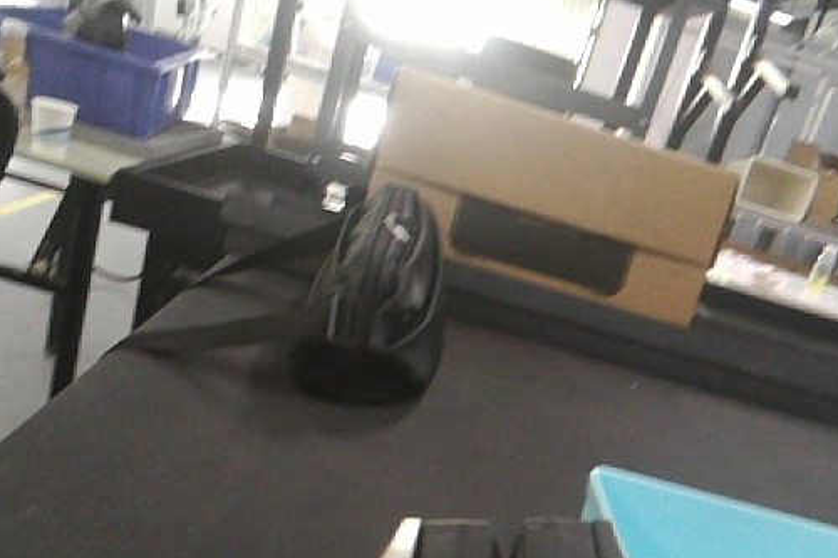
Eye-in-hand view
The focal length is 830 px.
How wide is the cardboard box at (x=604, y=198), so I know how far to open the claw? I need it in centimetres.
About 20.3 cm.
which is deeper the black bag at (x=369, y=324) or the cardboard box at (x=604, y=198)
The cardboard box is more distant.
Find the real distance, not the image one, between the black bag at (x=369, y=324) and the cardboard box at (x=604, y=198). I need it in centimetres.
About 46.0 cm apart.
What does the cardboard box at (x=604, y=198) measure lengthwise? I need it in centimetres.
Around 44.9 cm, longest side.
